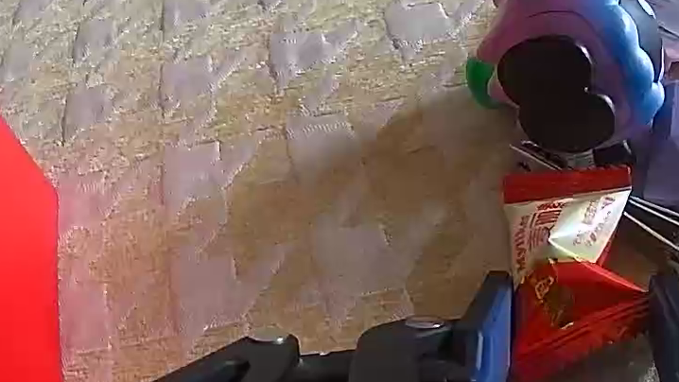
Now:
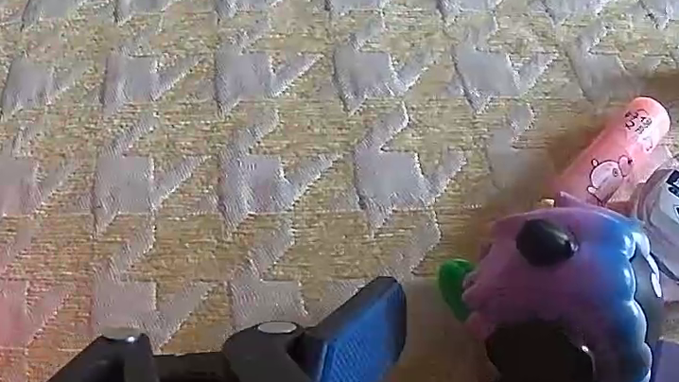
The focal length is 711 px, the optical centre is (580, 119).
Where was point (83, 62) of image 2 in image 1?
[142, 8]
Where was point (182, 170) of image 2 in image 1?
[237, 57]
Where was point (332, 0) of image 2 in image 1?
out of view
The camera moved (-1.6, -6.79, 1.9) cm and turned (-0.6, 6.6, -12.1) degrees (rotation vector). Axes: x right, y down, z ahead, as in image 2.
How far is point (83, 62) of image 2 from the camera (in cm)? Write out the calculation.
Same point in image 1: (142, 8)
Lens distortion: too large to triangulate
Depth by eye ≈ 21.0 cm
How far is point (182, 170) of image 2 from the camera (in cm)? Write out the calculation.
Same point in image 1: (237, 57)
Lens distortion: too large to triangulate
Depth by eye ≈ 19.6 cm
